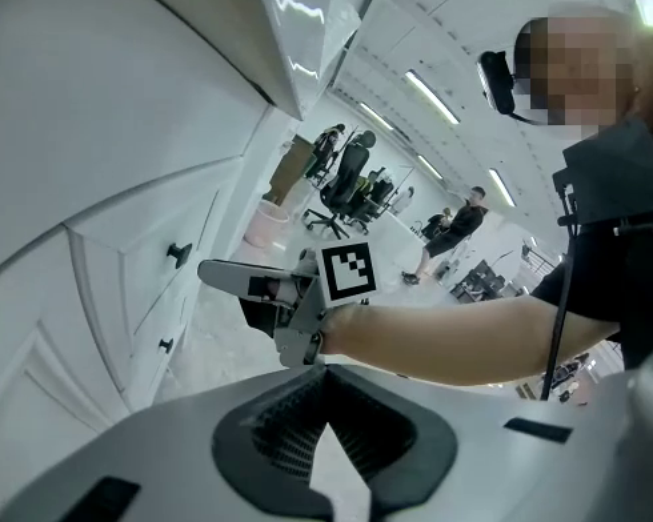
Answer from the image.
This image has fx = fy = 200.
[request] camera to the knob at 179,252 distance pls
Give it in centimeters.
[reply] 21 cm
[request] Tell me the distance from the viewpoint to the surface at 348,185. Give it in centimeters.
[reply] 202 cm
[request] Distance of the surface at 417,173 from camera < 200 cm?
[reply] no
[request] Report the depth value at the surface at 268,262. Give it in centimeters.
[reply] 130 cm
